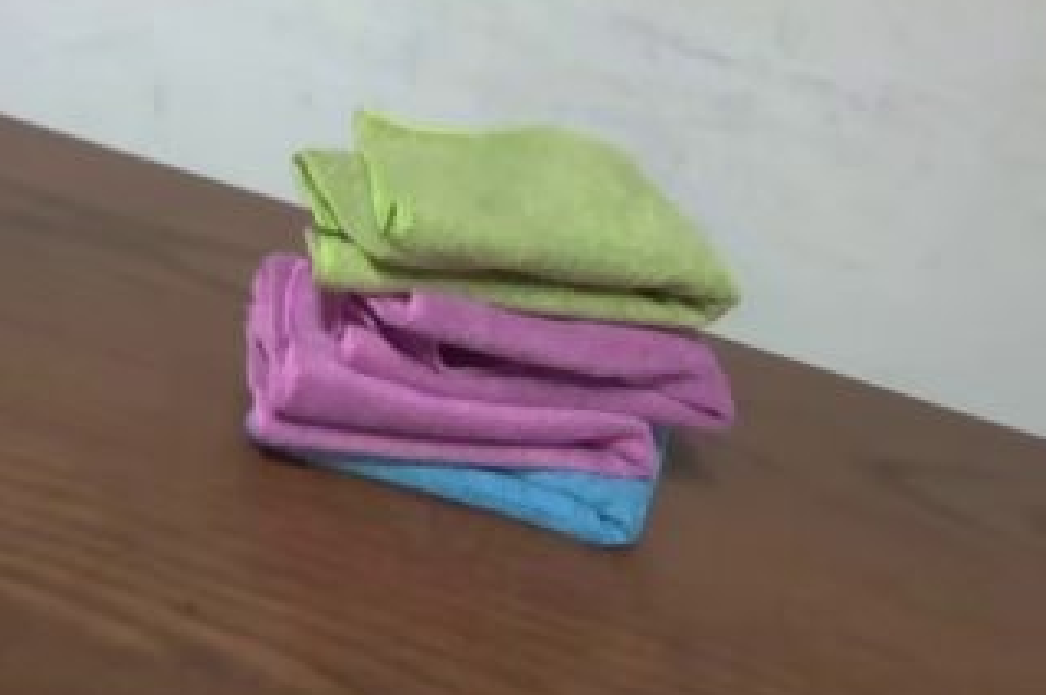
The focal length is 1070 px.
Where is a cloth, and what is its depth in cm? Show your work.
Pixel: (519, 221)
Edge pixels: (306, 199), (701, 235)
Size in the image = √((701 − 306)² + (235 − 199)²) = 397 px
Real size ≈ 15.2 cm
Distance from the camera = focal length × real size / size in the image = 1070 × 15.2 / 397 = 41.0 cm
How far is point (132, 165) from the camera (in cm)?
58.6
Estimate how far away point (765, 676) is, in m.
0.379
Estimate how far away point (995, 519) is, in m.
0.532
